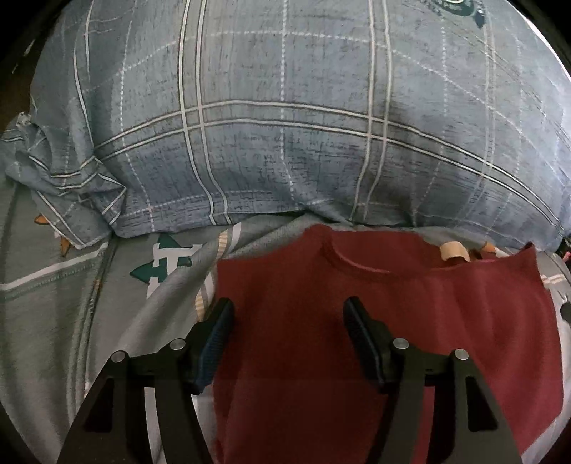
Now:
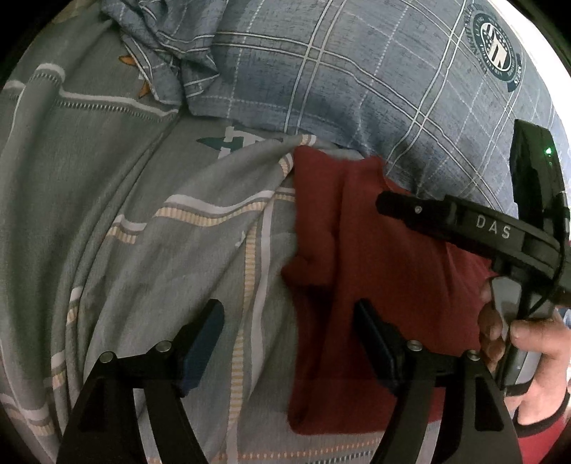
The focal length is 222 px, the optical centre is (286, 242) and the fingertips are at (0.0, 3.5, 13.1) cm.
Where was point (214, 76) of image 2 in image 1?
[122, 193]
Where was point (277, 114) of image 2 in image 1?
[199, 205]
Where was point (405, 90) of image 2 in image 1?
[338, 97]
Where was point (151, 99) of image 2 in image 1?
[75, 250]
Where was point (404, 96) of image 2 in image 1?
[340, 106]
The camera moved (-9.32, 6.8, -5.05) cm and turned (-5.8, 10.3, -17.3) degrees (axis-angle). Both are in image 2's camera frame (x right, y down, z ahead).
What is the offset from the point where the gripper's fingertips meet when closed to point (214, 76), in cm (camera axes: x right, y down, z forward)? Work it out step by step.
Same point in image 1: (122, 193)
Lens distortion: too large to triangulate
Depth by eye: about 19.3 cm
Right of the camera: about -8.4 cm
Down from the camera: about -19.2 cm
Offset = (right, down, depth) - fingertips = (-8.4, -19.2, 19.3) - (0.0, 3.5, 13.1) = (-8.4, -22.7, 6.2) cm
Between the fingers? no
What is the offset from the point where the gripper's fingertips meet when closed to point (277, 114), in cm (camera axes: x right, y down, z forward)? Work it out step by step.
Same point in image 1: (199, 205)
Lens distortion: large, but it has little effect on this depth
With the camera's turn undone = (199, 205) rotated by (5.8, -10.3, 17.3) degrees = (167, 143)
Shift in x = 167 - 277 = -110 px
Pixels from centre = 167 - 286 = -119 px
Depth = (focal length * move right - pixels from centre * move ahead) / shift = (222 * (-9.32) - (-119) * (-5.05)) / (-110) = (-2069.04 - 600.95) / (-110) = -2669.99 / (-110) = 24.3 cm
Right of the camera: about -1.2 cm
Down from the camera: about -16.0 cm
Offset = (right, down, depth) - fingertips = (-1.2, -16.0, 24.3) - (0.0, 3.5, 13.1) = (-1.2, -19.5, 11.2) cm
Between the fingers? no
